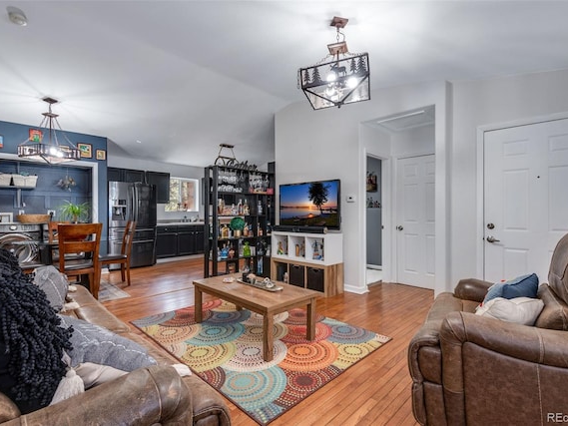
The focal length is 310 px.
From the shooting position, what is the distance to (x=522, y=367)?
4.02 ft

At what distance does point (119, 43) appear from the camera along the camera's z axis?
3289 mm

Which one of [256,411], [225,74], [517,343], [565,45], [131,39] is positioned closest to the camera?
[517,343]

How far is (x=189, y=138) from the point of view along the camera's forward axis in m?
6.12

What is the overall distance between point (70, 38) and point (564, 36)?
4506 mm

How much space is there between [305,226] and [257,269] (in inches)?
46.8

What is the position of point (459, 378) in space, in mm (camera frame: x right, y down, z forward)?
(768, 724, 1316)

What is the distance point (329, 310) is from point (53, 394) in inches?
114

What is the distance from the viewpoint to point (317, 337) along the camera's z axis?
8.87 ft

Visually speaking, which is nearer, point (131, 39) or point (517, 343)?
point (517, 343)

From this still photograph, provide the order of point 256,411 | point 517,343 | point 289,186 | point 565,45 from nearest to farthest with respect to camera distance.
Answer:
point 517,343 < point 256,411 < point 565,45 < point 289,186

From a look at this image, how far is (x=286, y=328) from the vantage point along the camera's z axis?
2.91 meters

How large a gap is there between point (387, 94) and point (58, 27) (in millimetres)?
3655

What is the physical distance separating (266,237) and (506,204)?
328cm

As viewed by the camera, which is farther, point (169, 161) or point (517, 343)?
point (169, 161)

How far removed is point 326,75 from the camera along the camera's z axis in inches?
89.6

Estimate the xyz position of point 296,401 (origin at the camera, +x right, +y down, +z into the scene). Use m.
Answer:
(0.08, 1.12, 1.82)

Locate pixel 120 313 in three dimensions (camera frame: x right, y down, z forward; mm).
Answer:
(-1805, 1114, 3438)

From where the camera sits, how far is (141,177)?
692cm

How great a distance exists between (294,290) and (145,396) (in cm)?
186

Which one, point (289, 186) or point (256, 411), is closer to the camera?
point (256, 411)

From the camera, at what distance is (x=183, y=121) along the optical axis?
17.7 ft

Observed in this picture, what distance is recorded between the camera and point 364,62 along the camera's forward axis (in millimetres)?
2141
